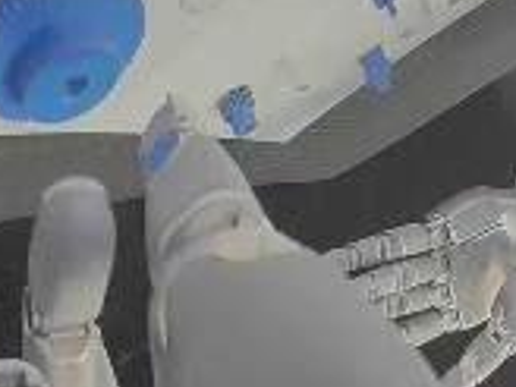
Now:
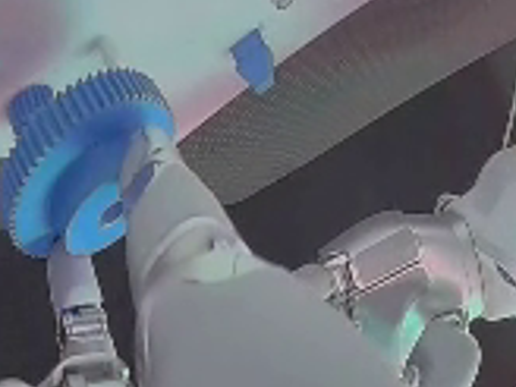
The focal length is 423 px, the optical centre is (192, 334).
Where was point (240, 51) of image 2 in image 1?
[366, 61]
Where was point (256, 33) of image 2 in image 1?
[378, 48]
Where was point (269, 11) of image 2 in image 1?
[392, 35]
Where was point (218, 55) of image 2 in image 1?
[352, 63]
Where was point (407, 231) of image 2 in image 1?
[491, 200]
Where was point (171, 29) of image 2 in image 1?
[328, 49]
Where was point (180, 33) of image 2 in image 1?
[333, 50]
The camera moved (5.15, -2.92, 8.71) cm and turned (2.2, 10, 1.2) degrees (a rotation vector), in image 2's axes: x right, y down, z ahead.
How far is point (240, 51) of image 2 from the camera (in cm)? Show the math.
In image 1: (366, 61)
Lens distortion: too large to triangulate
Estimated depth ~ 21.2 cm
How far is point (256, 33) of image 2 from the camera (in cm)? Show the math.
In image 1: (378, 48)
Lens distortion: too large to triangulate
Estimated depth ~ 20.8 cm
